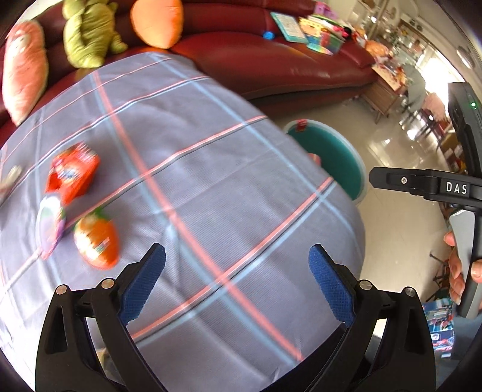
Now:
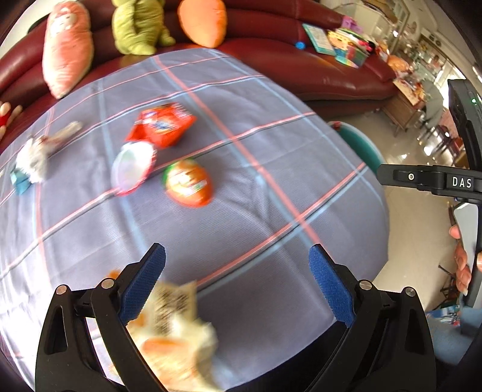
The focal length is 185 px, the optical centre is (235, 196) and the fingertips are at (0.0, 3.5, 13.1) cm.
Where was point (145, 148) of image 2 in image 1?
[55, 205]
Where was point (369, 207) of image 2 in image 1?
[332, 243]
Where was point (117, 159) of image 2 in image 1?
[38, 217]
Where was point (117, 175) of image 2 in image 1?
[40, 235]
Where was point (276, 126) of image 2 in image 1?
[203, 146]
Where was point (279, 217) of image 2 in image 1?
[194, 279]
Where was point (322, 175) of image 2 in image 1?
[261, 212]
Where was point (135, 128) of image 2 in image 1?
[49, 178]
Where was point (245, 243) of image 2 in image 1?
[154, 310]
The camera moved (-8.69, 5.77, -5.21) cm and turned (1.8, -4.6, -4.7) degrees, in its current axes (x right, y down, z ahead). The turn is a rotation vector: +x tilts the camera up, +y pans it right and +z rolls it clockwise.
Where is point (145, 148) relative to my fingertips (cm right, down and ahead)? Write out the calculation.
Match in image 1: (55, 205)
Lens distortion: too large to triangulate
Depth ≈ 20.8 cm
Right of the camera ≈ -11.4 cm
Down from the camera ≈ -5.9 cm
From the fingertips = (right, down, depth) - fingertips = (-11.4, -5.9, 20.8) - (0.0, 3.5, 13.1) = (-11.4, -9.4, 7.7) cm
If I closed now, would that point be between the fingertips? no
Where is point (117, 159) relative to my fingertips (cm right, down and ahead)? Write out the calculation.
Match in image 1: (38, 217)
Lens distortion: too large to triangulate
Depth ≈ 19.9 cm
Right of the camera ≈ -15.0 cm
Down from the camera ≈ -4.6 cm
From the fingertips = (right, down, depth) - fingertips = (-15.0, -4.6, 19.9) - (0.0, 3.5, 13.1) = (-15.0, -8.1, 6.8) cm
If I closed now, would that point be between the fingertips? no
